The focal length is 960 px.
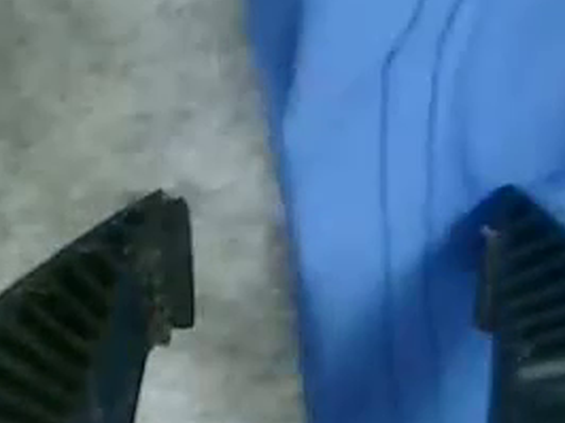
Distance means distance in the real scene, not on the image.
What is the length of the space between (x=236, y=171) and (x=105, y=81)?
0.064 ft

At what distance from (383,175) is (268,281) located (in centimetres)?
2.3

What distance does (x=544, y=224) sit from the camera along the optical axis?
0.113 meters

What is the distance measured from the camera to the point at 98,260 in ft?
0.372

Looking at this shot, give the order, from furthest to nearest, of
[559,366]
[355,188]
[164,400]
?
[164,400] → [355,188] → [559,366]

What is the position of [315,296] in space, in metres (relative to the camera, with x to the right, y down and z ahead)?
(0.004, 0.011, 0.126)

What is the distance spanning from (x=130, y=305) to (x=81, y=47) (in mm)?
30

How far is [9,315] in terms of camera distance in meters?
0.103

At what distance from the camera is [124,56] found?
109 millimetres

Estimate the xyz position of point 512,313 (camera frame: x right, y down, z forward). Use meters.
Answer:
(0.023, 0.010, 0.101)

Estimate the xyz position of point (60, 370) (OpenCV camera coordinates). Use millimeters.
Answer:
(-22, 16, 99)

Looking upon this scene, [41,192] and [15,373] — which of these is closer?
[15,373]

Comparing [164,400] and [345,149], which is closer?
[345,149]

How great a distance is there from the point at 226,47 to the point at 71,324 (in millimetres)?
35

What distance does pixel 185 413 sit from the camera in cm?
14.5

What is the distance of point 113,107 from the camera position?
4.46 inches

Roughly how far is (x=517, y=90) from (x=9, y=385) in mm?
63

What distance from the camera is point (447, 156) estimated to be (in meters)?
0.114

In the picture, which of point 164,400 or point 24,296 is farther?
point 164,400

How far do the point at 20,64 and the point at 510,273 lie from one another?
0.196 feet

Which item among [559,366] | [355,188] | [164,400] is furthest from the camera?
[164,400]

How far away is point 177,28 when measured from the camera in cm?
10.6

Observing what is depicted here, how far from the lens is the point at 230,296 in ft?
0.428
